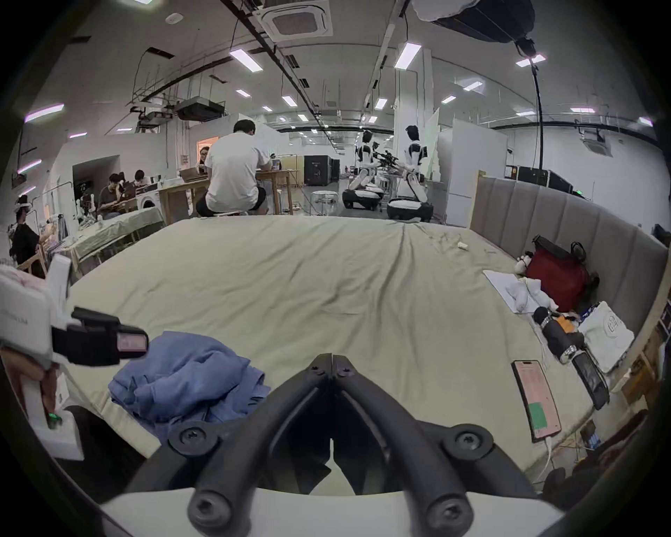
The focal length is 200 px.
Q1. If you measured straight from the point at (x=462, y=408) to the point at (x=307, y=277) with a ruler, what would you get? Round it.
A1. About 0.43 m

Q2. Of the point at (x=173, y=308) and the point at (x=462, y=408), which one is farther from the camera?
A2. The point at (x=173, y=308)

Q3. Is the point at (x=451, y=185) nearer to the point the photo was taken from than the point at (x=307, y=277)?
A3. No

Q4. The point at (x=344, y=245) is how far from the camera? Round it.
A4. About 0.70 m

Q5. Is the point at (x=319, y=281) farther from the camera than the point at (x=183, y=147), or is it the other way around?
A5. The point at (x=183, y=147)

Q6. How far is the point at (x=451, y=185) to the point at (x=173, y=308)? Round it.
A6. About 3.37 m

